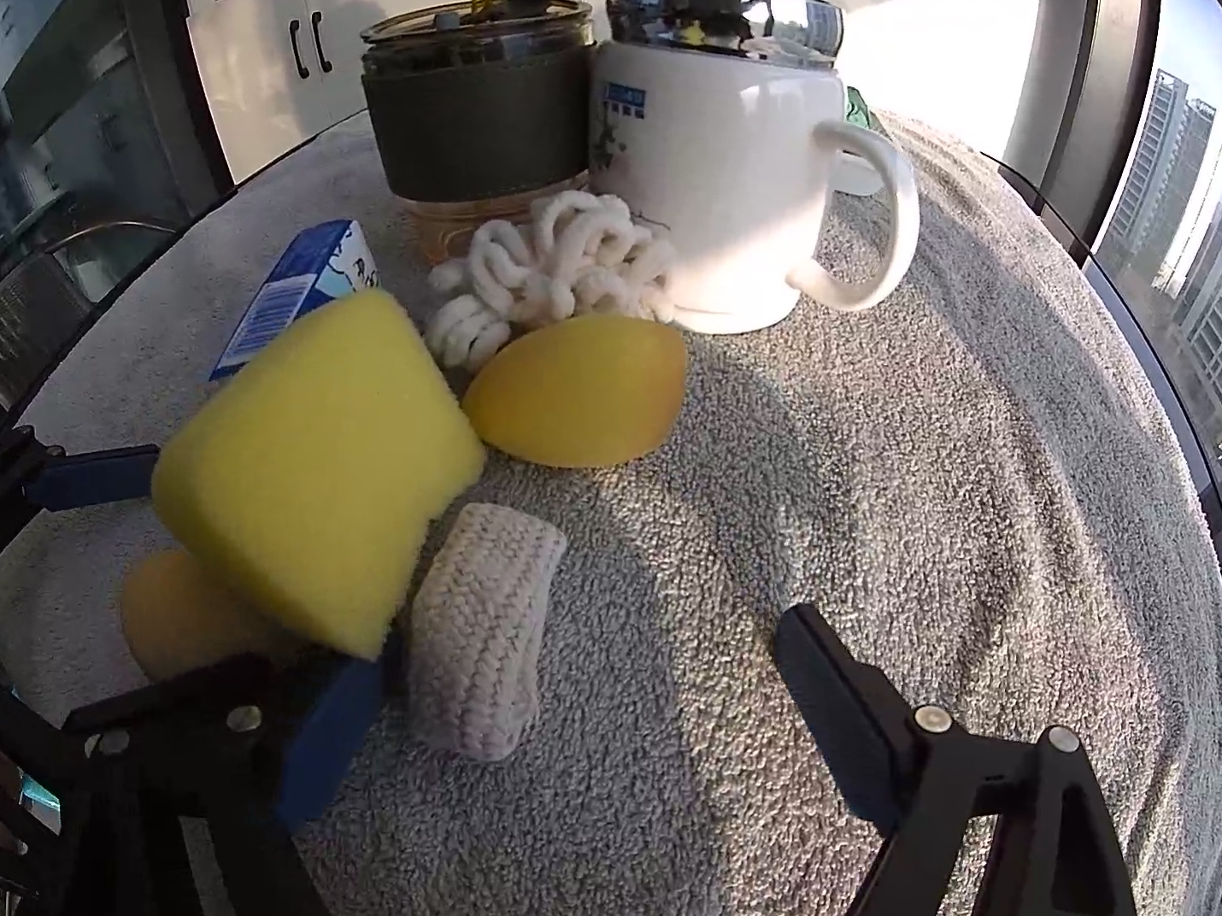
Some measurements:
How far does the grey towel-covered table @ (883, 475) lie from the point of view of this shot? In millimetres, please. 138 millimetres
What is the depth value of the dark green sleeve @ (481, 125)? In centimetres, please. 14.0 centimetres
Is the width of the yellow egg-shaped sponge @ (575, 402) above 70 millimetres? no
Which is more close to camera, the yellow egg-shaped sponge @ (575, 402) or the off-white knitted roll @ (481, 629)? the off-white knitted roll
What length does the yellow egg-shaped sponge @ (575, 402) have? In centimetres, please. 5.6 centimetres
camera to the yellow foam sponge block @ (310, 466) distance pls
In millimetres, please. 79 millimetres
